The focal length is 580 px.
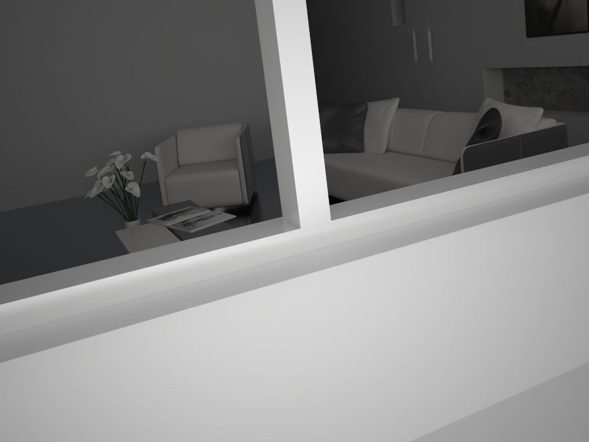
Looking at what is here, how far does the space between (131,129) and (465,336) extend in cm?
539

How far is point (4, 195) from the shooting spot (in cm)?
628

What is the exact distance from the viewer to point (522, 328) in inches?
85.8

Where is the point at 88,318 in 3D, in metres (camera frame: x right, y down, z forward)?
(-0.41, 0.19, 1.18)

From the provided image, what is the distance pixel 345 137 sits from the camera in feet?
16.7

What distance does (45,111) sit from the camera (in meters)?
6.23

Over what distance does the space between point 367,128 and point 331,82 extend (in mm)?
4877

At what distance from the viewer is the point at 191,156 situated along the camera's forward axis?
218 inches

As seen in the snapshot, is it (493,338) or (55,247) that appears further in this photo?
(55,247)

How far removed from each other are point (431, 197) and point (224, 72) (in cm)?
581

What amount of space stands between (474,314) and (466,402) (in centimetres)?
32

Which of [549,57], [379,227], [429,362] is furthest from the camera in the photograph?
[549,57]

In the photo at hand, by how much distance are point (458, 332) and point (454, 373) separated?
143 millimetres

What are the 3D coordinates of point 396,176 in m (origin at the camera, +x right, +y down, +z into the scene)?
(0.71, -0.31, 4.07)

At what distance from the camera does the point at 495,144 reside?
3436 millimetres

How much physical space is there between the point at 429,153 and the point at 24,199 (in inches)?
174

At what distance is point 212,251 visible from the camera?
1292 mm

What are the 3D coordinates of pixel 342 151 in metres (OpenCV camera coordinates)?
(0.43, -0.62, 5.13)

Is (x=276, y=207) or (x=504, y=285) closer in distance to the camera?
(x=504, y=285)

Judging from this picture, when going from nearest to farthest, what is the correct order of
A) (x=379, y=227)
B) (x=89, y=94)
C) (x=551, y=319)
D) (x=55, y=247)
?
(x=379, y=227)
(x=551, y=319)
(x=55, y=247)
(x=89, y=94)

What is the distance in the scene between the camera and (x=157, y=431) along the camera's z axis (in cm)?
168

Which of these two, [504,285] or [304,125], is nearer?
[304,125]

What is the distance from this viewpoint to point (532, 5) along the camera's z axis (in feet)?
18.0
